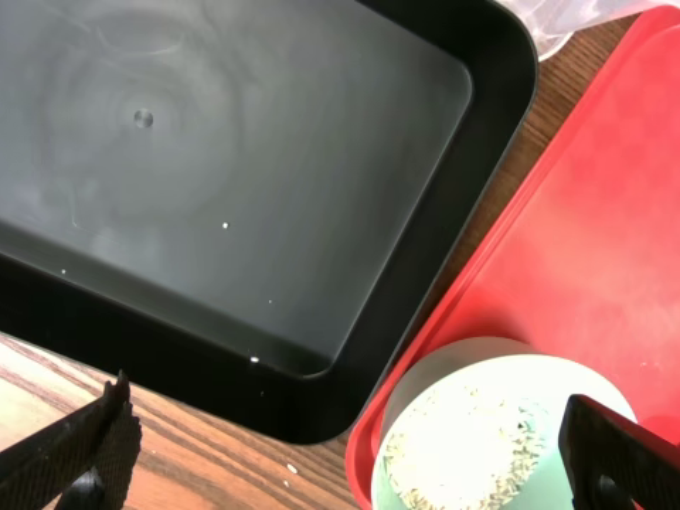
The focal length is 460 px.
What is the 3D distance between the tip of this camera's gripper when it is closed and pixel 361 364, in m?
0.112

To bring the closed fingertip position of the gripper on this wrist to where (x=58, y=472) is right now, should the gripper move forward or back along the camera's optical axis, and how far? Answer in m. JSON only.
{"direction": "back", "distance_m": 0.023}

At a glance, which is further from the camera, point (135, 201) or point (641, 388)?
point (641, 388)

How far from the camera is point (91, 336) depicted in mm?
195

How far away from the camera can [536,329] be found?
23.0cm

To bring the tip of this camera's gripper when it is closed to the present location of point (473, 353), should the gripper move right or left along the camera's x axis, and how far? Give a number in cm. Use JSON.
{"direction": "right", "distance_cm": 6.0}

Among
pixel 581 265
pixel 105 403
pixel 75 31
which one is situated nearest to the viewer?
pixel 105 403

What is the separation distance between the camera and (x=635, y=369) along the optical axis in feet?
0.781

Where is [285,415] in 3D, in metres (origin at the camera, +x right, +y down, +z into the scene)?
(-0.025, 0.073, 0.209)

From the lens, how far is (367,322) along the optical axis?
0.216 m

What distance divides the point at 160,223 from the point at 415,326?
128 mm

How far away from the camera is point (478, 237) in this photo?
21.7cm

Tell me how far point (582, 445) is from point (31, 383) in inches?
9.43

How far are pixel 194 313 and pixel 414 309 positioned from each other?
0.104 m

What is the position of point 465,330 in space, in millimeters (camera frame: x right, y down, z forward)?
(63, 38, 228)

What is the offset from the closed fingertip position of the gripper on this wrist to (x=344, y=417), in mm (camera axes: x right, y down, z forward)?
(1, 36, 103)

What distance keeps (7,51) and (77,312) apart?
11.1 centimetres

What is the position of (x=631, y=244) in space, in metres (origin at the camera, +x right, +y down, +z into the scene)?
(0.143, -0.005, 0.222)

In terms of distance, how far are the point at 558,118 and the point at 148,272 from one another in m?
0.201

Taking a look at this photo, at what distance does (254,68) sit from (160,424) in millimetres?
176

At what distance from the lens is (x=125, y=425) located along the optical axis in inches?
3.65

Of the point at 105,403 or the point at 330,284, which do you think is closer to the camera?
the point at 105,403

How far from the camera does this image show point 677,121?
209 millimetres

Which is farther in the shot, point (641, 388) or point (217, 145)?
point (641, 388)

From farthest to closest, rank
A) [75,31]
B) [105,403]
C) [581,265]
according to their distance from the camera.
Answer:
[581,265], [75,31], [105,403]

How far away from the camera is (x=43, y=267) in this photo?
0.685 ft

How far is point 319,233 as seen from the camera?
0.697 feet
